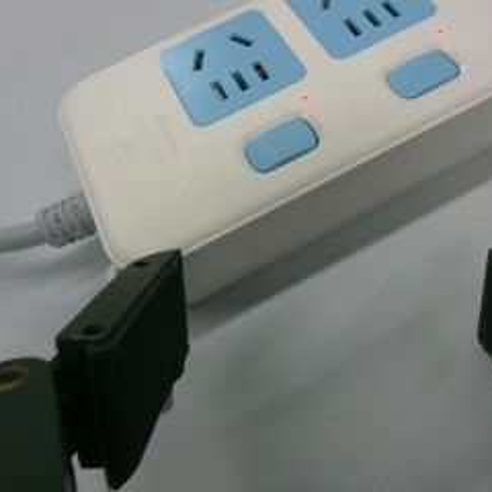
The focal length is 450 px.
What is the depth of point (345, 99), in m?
0.117
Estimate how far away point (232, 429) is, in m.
0.114
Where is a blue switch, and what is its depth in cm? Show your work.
Position in the image: (285, 142)
Opposite edges: (249, 160), (311, 129)
Size in pixels = √((311 - 249)² + (160 - 129)²) = 69 px
Actual size ≈ 1.8 cm
Depth = focal length × actual size / size in pixels = 450 × 1.8 / 69 = 11.7 cm
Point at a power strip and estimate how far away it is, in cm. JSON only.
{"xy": [304, 107], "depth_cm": 11.8}
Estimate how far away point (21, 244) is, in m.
0.129
